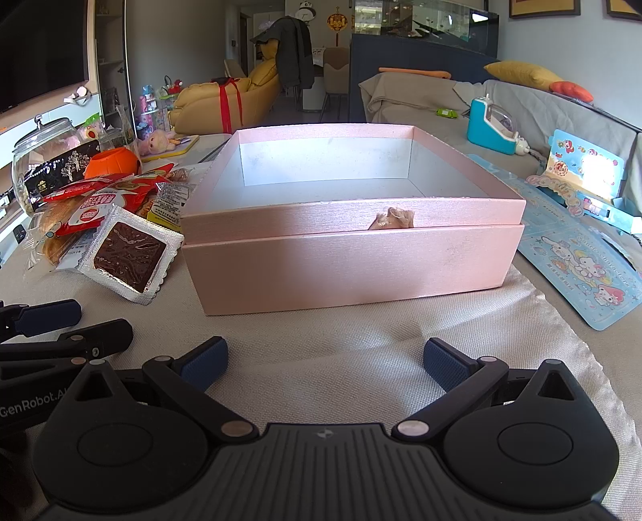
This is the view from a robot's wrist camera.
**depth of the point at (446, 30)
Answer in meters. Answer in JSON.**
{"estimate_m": 1.432}

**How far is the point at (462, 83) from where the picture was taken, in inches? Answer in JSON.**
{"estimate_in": 52.8}

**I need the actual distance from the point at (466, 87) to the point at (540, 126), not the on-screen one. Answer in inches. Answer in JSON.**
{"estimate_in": 24.9}

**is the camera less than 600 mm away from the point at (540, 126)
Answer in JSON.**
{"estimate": false}

